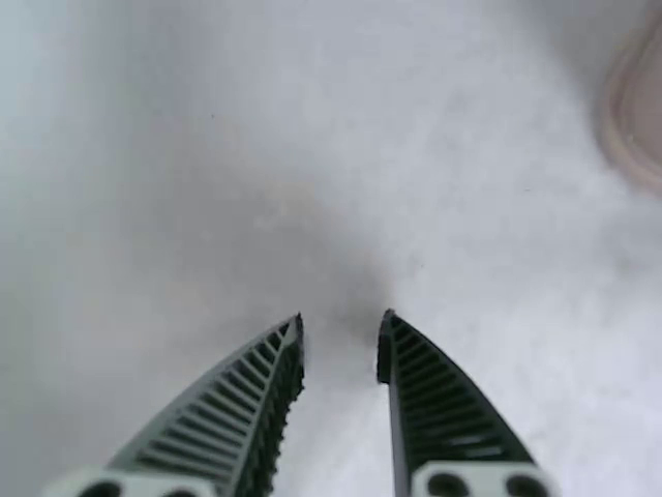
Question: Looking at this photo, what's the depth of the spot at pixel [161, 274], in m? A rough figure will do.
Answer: The spot at pixel [161, 274] lies at roughly 0.14 m from the camera.

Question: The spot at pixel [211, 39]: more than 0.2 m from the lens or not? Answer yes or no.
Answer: no

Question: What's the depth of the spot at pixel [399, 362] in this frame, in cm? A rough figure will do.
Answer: Measured from the camera, the spot at pixel [399, 362] is 11 cm away.

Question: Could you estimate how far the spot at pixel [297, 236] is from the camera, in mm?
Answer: Seen from the camera, the spot at pixel [297, 236] lies at a depth of 133 mm.

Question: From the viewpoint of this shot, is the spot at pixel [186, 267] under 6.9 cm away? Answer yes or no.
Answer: no

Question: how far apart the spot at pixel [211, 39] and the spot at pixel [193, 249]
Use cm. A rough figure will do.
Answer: As the crow flies, the spot at pixel [211, 39] to the spot at pixel [193, 249] is 6 cm.

